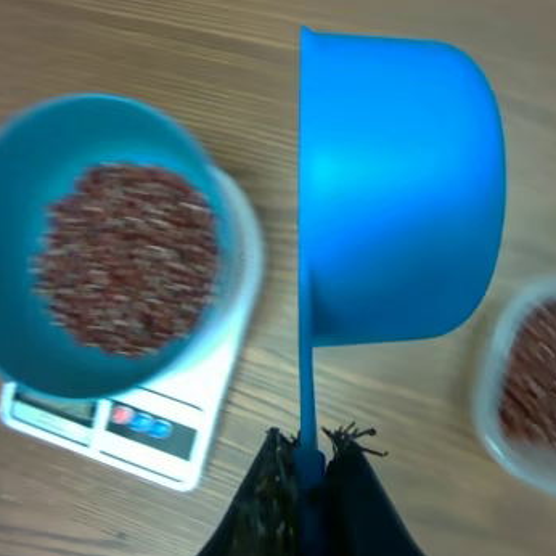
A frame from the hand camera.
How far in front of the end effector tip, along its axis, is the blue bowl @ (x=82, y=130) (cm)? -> That'd be 24.7 cm.
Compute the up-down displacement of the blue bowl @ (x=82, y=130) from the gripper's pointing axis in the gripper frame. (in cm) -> Around 2.0 cm up, I think.
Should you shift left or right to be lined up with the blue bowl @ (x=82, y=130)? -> Left, as far as I can tell.
